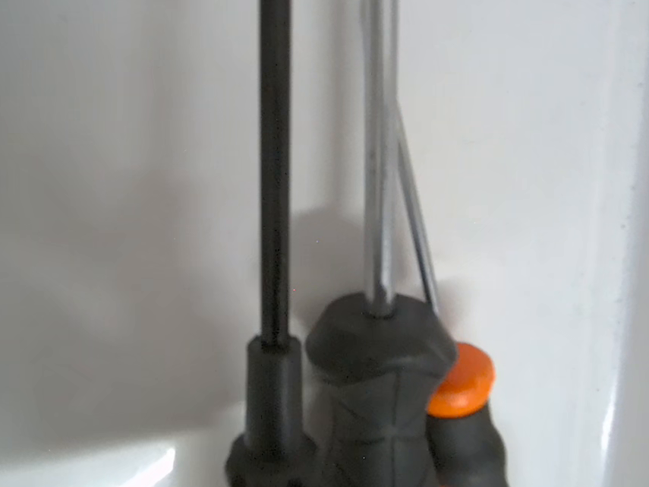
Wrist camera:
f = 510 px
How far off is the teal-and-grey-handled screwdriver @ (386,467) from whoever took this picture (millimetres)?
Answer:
100 millimetres.
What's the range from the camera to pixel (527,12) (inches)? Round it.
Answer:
4 inches.
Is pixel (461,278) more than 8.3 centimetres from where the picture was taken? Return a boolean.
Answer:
True
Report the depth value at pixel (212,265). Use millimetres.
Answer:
102 millimetres.
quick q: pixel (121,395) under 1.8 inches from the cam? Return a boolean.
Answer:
False
